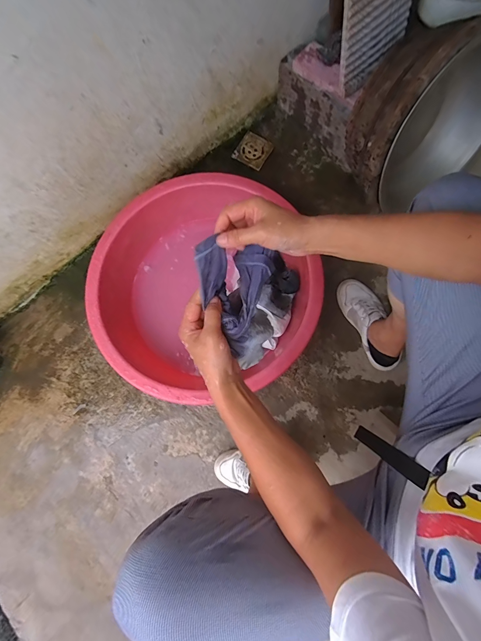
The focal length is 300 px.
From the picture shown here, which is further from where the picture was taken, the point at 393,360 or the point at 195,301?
the point at 393,360

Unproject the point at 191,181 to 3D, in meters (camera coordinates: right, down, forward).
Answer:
(-0.116, -0.332, 0.722)

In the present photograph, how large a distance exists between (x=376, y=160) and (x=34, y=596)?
1.229 m

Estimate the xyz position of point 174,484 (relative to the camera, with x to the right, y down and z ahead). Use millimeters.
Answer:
(-160, 399, 739)

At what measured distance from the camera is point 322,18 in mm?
713

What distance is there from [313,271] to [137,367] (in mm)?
433

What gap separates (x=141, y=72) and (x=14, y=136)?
260mm

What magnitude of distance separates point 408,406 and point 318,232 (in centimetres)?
31.1

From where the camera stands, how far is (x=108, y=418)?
2.566 feet

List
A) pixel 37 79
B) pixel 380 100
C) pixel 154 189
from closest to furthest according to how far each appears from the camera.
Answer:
pixel 37 79
pixel 380 100
pixel 154 189

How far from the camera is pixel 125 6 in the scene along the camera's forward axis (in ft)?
1.579

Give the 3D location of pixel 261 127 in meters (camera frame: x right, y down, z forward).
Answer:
(0.061, -0.568, 0.894)

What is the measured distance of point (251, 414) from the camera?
0.372 meters

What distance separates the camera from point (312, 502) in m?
0.337

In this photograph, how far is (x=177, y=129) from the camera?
74.2cm

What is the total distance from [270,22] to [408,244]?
65.3 centimetres

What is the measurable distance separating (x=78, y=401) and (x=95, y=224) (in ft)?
1.539

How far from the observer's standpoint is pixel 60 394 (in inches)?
31.59

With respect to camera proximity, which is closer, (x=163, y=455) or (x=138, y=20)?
(x=138, y=20)

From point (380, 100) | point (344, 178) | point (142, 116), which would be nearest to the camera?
point (380, 100)

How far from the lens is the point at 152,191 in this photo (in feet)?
2.384

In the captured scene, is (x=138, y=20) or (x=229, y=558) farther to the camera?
(x=138, y=20)

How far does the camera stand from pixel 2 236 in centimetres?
65.4
